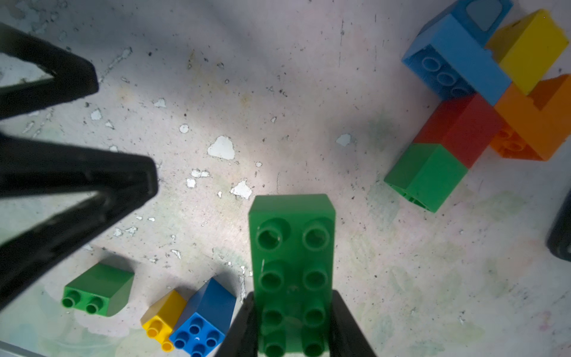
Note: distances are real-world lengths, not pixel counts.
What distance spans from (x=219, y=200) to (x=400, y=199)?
0.161 metres

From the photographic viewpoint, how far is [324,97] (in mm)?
161

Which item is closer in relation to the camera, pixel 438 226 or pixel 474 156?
pixel 474 156

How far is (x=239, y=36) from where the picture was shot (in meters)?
0.148

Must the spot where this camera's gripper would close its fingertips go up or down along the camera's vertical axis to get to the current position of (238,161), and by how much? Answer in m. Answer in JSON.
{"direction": "up", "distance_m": 0.068}

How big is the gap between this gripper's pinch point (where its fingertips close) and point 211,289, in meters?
0.109

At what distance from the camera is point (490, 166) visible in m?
0.183

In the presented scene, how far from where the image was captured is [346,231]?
186 millimetres

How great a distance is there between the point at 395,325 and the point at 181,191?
0.806 feet

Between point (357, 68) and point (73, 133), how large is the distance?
0.223 meters

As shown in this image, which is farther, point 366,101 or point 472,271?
point 472,271

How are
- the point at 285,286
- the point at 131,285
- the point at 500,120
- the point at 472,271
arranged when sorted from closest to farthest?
the point at 285,286 < the point at 500,120 < the point at 131,285 < the point at 472,271

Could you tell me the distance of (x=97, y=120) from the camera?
15.2cm

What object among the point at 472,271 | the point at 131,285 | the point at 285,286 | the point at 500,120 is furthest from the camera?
the point at 472,271

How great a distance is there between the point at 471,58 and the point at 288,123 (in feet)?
0.420

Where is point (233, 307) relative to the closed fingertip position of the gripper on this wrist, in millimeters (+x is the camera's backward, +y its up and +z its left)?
(-84, -51, 50)

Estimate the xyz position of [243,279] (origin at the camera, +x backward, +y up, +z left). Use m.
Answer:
(-0.187, -0.082, 0.042)

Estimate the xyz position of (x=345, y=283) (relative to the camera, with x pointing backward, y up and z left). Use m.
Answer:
(-0.197, -0.090, -0.056)

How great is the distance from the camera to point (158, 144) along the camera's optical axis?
0.158 meters

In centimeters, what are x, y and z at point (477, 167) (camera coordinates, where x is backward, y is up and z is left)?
(-18.2, 1.5, -17.2)

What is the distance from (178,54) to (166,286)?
18.2cm

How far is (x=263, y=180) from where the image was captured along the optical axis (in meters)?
0.170

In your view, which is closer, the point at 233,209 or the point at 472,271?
the point at 233,209

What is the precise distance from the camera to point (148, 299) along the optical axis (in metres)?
0.184

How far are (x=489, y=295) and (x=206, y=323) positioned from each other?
0.283 meters

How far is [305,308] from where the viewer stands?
0.262 ft

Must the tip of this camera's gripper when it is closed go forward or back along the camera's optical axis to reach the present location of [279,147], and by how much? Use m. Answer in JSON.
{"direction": "forward", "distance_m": 0.071}
